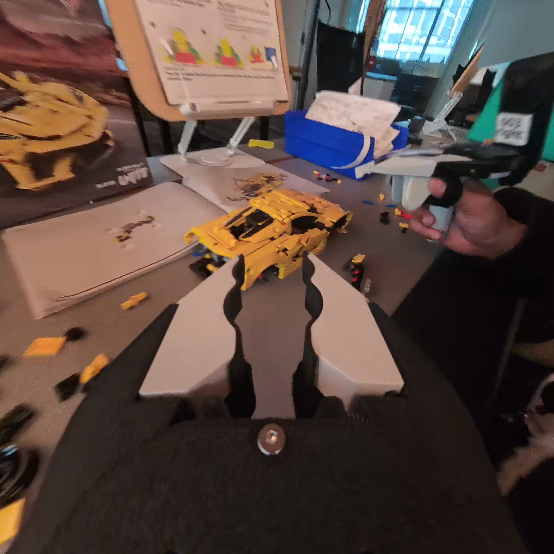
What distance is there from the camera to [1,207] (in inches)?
12.43

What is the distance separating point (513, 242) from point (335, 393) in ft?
1.192

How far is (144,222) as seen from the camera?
0.361 m

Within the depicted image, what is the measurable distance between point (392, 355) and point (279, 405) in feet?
0.510

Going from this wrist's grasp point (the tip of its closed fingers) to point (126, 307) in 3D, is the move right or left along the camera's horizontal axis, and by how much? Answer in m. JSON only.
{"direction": "left", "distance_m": 0.161}

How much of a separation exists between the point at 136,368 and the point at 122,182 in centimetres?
47.3

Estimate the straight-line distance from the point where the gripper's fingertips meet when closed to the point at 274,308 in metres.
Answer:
0.131

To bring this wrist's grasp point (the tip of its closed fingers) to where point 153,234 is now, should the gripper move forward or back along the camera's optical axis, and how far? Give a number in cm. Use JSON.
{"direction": "forward", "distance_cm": 19.1}

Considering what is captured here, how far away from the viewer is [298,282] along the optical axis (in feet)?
1.011

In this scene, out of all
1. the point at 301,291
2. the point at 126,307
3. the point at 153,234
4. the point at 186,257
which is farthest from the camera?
the point at 153,234

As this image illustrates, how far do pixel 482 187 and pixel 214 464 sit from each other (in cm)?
36.8

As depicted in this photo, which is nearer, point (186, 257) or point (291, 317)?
point (291, 317)

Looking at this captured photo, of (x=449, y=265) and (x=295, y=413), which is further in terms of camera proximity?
(x=449, y=265)

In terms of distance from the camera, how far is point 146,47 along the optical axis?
0.358m

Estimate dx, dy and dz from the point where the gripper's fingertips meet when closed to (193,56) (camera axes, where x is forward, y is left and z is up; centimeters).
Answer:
(24.6, 14.4, 36.3)

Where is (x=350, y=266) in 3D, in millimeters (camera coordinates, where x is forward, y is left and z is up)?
(314, -99, 14)

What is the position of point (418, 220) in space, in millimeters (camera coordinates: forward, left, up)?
(325, -197, 80)

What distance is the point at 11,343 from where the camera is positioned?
21.4 centimetres

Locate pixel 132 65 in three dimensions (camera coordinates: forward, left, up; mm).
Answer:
(353, 219, 320)

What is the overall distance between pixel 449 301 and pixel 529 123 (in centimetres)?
19.7

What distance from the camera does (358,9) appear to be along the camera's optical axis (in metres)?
4.551

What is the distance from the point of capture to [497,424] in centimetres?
20.3

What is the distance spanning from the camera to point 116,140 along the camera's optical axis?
38.9 cm

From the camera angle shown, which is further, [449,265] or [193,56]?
[193,56]

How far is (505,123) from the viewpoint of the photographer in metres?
0.261

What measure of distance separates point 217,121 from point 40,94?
363.3 centimetres

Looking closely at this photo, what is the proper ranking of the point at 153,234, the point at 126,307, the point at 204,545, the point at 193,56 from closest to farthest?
1. the point at 204,545
2. the point at 126,307
3. the point at 153,234
4. the point at 193,56
